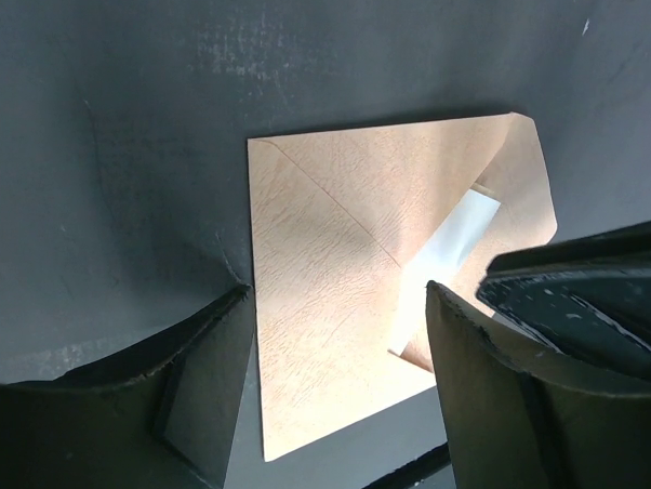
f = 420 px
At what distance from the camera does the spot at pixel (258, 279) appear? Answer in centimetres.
15.2 centimetres
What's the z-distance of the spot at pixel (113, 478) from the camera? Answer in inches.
2.5 inches
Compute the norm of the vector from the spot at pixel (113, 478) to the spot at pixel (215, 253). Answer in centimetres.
8.0 centimetres
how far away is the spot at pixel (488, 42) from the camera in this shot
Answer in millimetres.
154 millimetres
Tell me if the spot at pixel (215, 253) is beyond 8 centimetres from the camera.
Yes
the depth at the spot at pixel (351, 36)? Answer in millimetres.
125 millimetres
